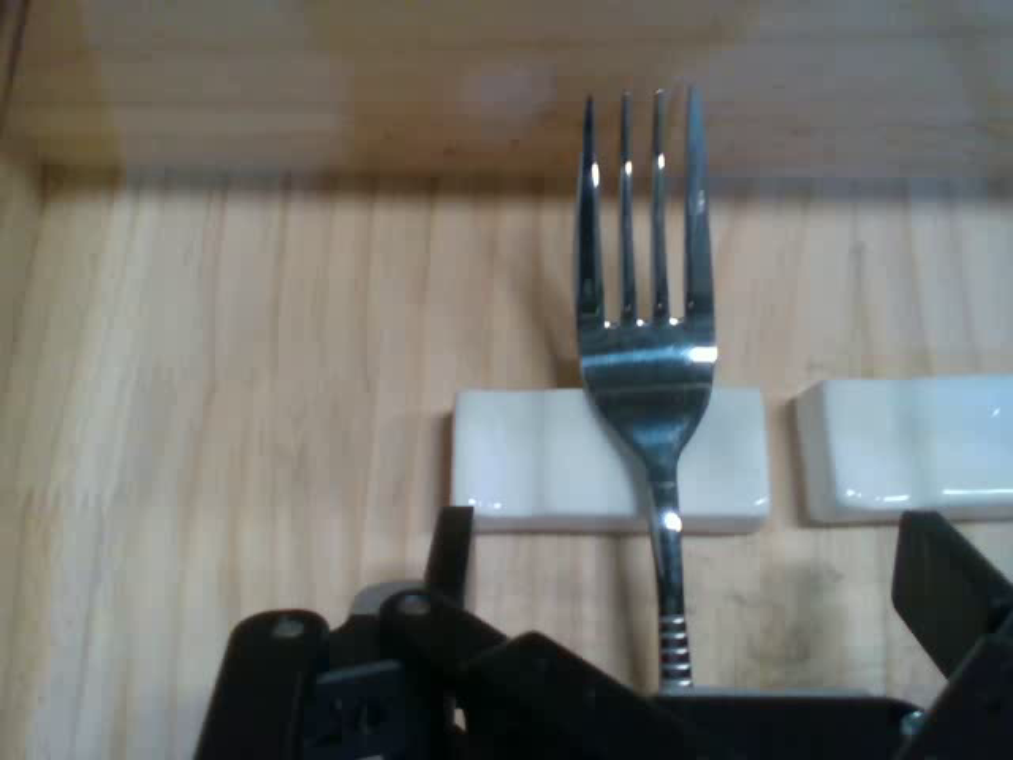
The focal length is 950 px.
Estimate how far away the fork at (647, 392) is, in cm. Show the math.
Real size ≈ 2.7 cm
Opposite edges: (591, 395), (710, 389)
Size in the image = √((710 − 591)² + (395 − 389)²) = 119 px
Depth = focal length × real size ÷ size in the image = 950 × 2.7 ÷ 119 = 21.6 cm
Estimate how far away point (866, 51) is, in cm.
21.2
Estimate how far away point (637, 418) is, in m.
0.218
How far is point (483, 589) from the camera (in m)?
0.229
